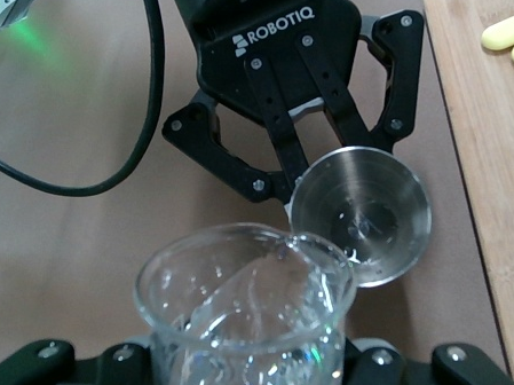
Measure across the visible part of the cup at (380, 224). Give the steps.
Actual size ≈ 5.7 cm
Edges: (310, 166), (420, 257)
Size in the image = sqrt((420 - 310)^2 + (257 - 166)^2) = 143 px
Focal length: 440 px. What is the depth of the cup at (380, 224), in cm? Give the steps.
Distance from the camera = focal length * actual size / size in the image = 440 * 5.7 / 143 = 17.5 cm
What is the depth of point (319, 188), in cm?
17.6
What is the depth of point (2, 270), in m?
0.415
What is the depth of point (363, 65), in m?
0.366
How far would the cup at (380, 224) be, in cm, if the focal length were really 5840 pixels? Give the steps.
Distance from the camera = focal length * actual size / size in the image = 5840 * 5.7 / 143 = 232.8 cm
